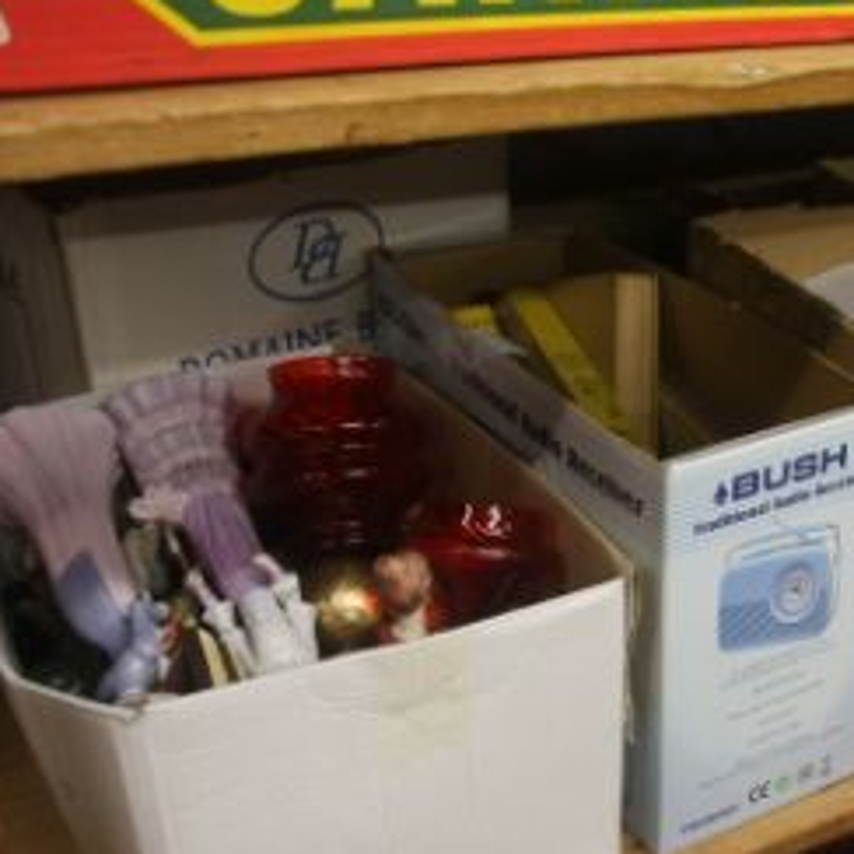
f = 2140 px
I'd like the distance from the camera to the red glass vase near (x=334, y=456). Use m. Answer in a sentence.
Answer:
The z-distance from the camera to the red glass vase near (x=334, y=456) is 1.48 m.
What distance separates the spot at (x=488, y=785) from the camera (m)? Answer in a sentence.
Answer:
The distance from the camera to the spot at (x=488, y=785) comes out to 1.37 m.
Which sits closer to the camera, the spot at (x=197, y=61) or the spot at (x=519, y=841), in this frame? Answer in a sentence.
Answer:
In the depth comparison of the spot at (x=197, y=61) and the spot at (x=519, y=841), the closer one is the spot at (x=197, y=61).
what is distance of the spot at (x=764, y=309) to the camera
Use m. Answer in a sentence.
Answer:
Relative to the camera, the spot at (x=764, y=309) sits at a depth of 1.58 m.
